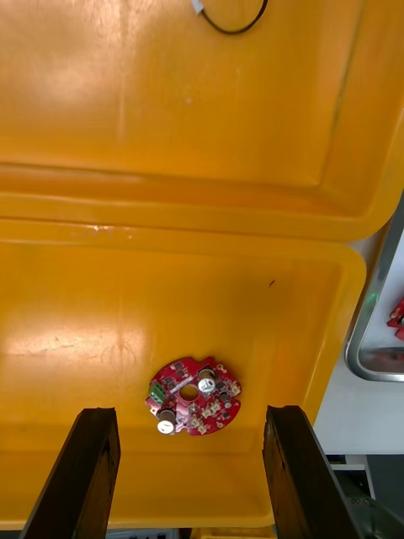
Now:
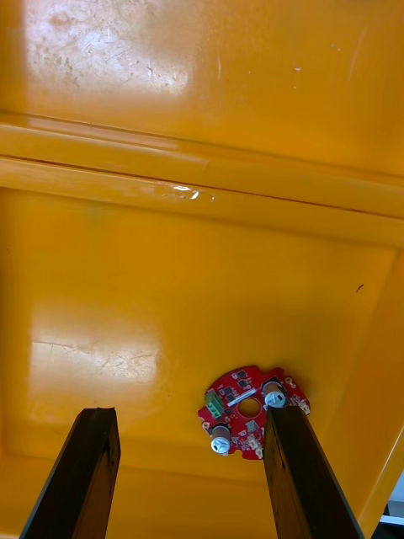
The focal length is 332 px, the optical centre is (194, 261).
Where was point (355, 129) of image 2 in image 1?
[248, 149]
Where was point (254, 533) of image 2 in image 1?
[204, 495]
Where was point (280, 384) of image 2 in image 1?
[213, 371]
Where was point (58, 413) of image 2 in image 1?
[22, 412]
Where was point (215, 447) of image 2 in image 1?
[161, 429]
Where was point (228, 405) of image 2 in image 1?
[171, 392]
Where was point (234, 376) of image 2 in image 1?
[172, 367]
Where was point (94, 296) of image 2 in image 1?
[37, 310]
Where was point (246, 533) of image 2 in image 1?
[196, 496]
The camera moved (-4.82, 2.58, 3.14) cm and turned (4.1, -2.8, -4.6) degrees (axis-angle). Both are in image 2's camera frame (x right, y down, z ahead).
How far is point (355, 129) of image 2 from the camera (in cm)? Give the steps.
Match in image 1: (248, 149)
Lens distortion: small
Corrected for the turn = (248, 149) rotated by (-4.1, 2.8, 4.6) degrees = (271, 179)
Parallax in x = 271 - 355 = -84 px
Pixels from centre = 271 - 194 = 77 px
Depth = (focal length * move right - pixels from centre * move ahead) / parallax = (332 * (-4.82) - 77 * 3.14) / (-84) = (-1600.24 - 241.78) / (-84) = -1842.02 / (-84) = 21.9 cm
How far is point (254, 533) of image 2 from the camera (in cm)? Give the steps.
Match in image 1: (204, 495)
Lens distortion: too large to triangulate
Estimated depth ~ 29.4 cm
